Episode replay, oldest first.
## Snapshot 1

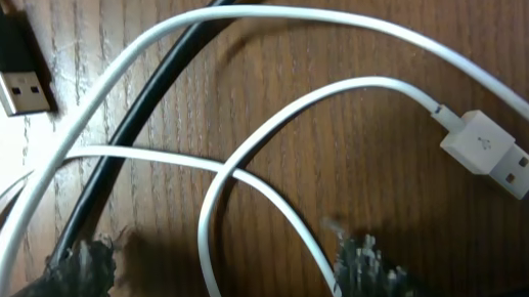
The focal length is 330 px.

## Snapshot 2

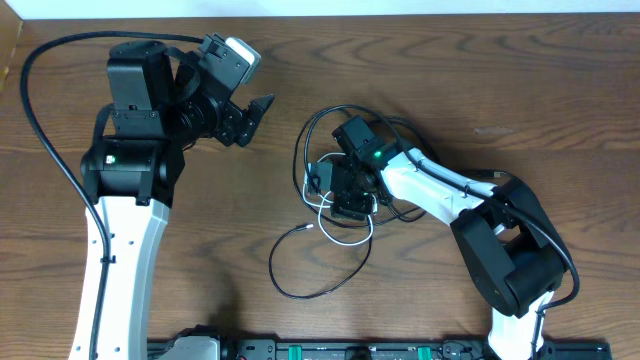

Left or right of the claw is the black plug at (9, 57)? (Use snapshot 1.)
left
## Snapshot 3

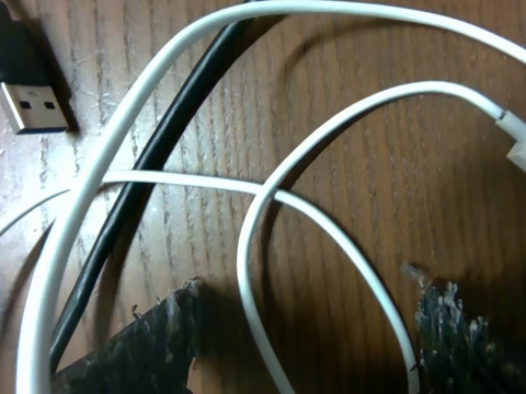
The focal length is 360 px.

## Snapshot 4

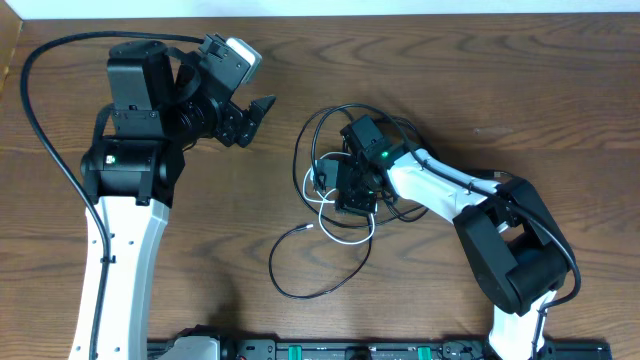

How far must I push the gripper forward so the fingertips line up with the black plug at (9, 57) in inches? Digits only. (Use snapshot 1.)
1.0
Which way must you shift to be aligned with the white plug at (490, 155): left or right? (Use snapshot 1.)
right
